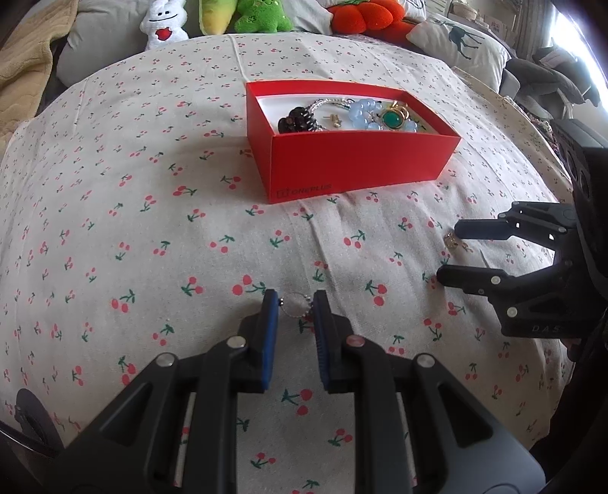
Need the camera-distance difference: the point at 217,202 minus the point at 194,281.

approx. 3.0 centimetres

How far into the scene is the gold earring seen at 454,241, counting from the camera?

approx. 16.4 centimetres

Can you estimate how far the gold earring seen at 454,241 is from the open red box seen at 353,163?

approx. 10.9 centimetres

